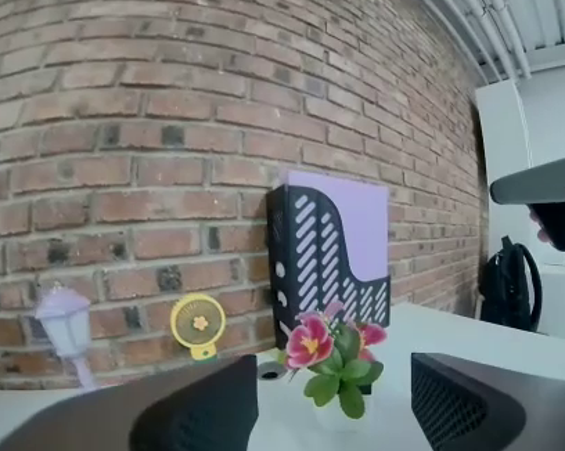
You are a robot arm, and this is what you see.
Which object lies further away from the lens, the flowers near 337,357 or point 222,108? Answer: Of the flowers near 337,357 and point 222,108, the one with the larger depth is point 222,108.
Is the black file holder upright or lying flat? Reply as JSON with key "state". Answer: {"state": "upright"}
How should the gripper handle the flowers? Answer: Grip them gently and low down, so the petals and leaves aren't crushed.
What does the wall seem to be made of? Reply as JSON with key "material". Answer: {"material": "brick"}
